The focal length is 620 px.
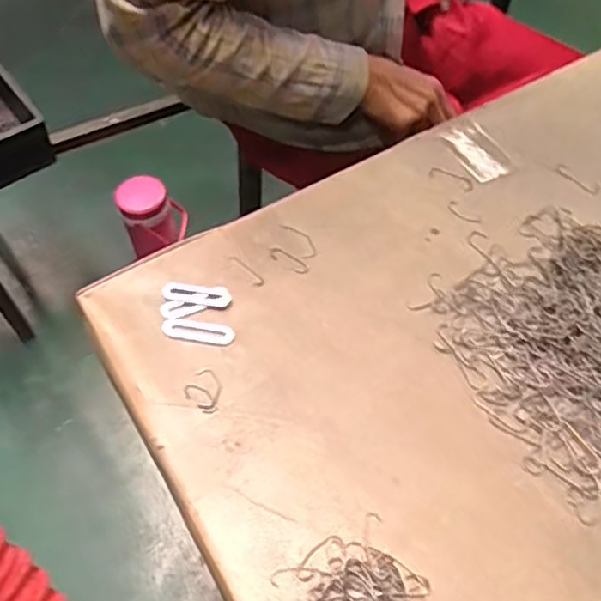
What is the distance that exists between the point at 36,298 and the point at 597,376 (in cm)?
137.3

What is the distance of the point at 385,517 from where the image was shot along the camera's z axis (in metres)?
0.415

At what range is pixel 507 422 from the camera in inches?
17.73

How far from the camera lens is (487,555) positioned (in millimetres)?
401

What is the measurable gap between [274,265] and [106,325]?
0.476ft

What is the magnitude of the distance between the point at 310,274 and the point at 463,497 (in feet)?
0.699

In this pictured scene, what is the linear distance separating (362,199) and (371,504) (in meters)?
0.277

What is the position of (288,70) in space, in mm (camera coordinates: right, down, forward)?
(-12, -213, 577)

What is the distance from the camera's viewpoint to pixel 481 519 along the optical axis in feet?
1.358

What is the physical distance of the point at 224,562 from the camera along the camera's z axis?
1.304 ft

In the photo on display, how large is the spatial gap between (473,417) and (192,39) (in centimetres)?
38.0

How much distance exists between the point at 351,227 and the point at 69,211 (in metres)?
1.287

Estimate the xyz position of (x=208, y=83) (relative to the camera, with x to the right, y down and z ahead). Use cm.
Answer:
(-8.4, -19.7, 56.6)

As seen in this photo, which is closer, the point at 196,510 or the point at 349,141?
the point at 196,510

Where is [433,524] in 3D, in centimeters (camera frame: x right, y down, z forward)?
(8.8, 14.9, 41.3)

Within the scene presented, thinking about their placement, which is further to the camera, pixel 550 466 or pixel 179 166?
pixel 179 166

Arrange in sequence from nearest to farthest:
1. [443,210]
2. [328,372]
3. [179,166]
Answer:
[328,372], [443,210], [179,166]

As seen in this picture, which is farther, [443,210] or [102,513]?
[102,513]

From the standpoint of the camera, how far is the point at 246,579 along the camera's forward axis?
1.288ft

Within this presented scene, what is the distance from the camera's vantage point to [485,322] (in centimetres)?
49.6

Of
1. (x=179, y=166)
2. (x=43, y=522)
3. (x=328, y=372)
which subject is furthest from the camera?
(x=179, y=166)

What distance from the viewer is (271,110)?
61.1cm

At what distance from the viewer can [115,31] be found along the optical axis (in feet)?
1.686
